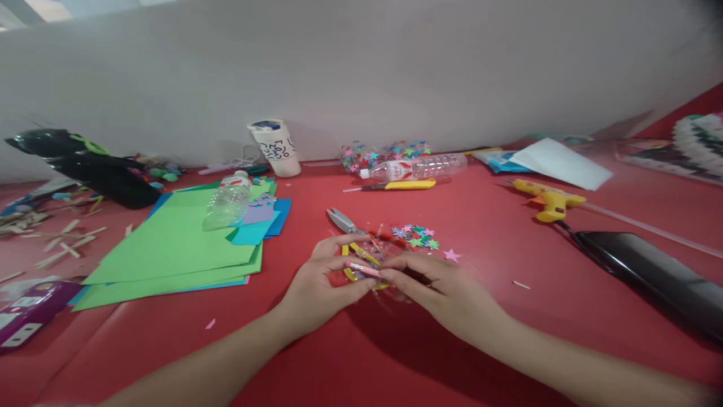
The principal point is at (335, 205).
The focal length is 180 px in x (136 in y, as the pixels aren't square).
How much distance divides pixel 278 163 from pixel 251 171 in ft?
0.431

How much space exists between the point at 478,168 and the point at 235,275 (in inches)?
24.35

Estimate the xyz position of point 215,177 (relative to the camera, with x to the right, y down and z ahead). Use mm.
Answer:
(-365, -115, 546)

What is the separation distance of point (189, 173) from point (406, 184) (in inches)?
26.58

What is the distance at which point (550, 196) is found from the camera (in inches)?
12.91

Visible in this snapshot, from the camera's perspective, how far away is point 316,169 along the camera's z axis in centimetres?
54.6

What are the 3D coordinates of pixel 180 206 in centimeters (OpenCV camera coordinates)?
(-38.0, -0.1, 43.9)

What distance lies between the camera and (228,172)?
565 millimetres

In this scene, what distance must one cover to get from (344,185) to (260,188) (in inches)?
8.85

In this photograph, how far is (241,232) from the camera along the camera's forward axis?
0.352 m

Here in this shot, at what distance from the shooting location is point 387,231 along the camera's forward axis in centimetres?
32.3

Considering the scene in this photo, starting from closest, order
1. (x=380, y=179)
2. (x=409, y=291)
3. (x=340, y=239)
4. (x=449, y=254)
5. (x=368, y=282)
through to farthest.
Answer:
(x=409, y=291), (x=368, y=282), (x=340, y=239), (x=449, y=254), (x=380, y=179)

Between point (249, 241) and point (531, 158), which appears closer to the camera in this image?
point (249, 241)

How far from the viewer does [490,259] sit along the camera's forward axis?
262mm

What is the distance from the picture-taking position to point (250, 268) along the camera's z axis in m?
0.285

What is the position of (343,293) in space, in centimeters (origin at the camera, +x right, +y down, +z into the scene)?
(0.8, 10.8, 16.9)

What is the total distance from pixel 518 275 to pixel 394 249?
0.530ft

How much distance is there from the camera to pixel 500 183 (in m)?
0.406

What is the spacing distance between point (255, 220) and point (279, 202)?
75mm

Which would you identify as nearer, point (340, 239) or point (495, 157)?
point (340, 239)

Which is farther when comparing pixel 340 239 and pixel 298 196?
pixel 298 196

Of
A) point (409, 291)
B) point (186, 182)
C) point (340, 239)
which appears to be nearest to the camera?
point (409, 291)

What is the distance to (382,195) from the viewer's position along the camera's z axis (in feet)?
1.333
